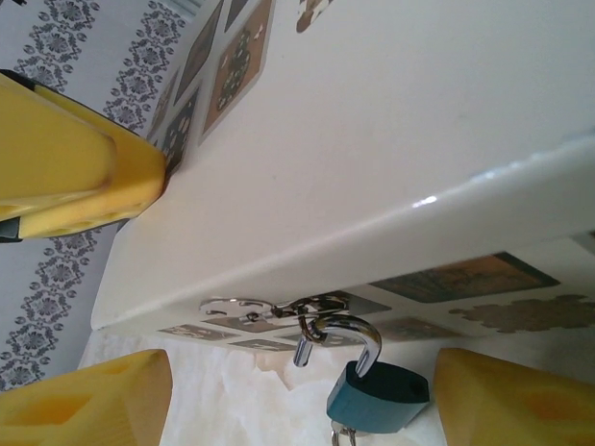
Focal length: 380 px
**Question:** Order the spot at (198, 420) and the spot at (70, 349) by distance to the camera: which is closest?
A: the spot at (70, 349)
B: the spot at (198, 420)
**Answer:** B: the spot at (198, 420)

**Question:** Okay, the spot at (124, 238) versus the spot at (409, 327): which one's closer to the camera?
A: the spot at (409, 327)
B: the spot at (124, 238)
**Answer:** A: the spot at (409, 327)

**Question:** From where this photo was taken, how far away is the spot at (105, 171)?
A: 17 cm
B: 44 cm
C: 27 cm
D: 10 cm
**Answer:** D: 10 cm

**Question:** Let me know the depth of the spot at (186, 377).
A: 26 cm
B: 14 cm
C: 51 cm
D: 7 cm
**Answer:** A: 26 cm

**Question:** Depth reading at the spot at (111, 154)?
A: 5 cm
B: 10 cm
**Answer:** B: 10 cm

